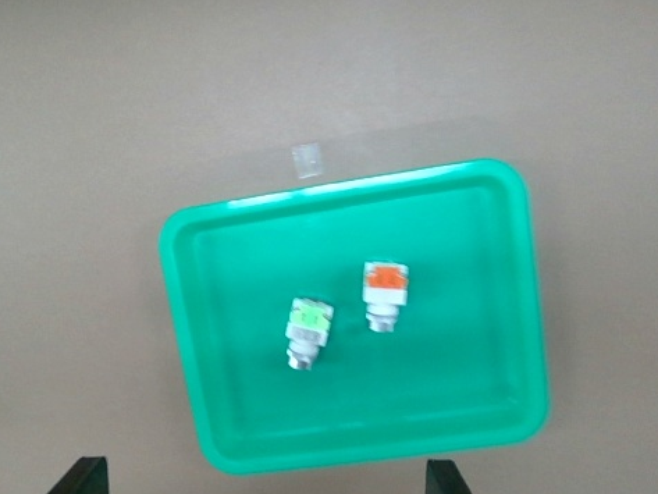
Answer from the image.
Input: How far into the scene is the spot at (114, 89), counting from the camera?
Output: 0.502 m
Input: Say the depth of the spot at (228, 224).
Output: 0.514 m
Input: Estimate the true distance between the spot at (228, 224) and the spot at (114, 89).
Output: 0.165 m
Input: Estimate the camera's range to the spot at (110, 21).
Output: 0.494 m
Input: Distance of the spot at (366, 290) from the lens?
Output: 0.489 m
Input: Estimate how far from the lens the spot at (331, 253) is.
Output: 0.515 m
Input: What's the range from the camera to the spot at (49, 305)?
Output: 0.529 m
